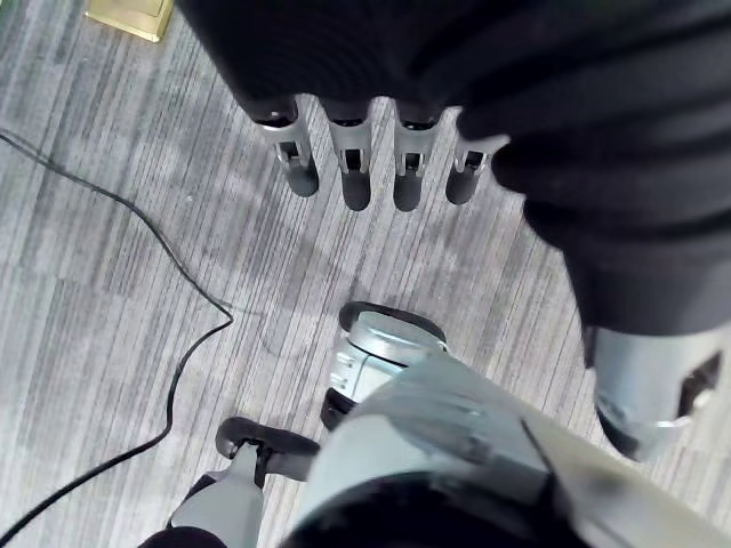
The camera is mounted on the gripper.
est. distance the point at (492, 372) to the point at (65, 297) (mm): 734
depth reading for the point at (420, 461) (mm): 106
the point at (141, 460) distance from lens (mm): 617
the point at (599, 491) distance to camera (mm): 107
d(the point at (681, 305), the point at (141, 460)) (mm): 766
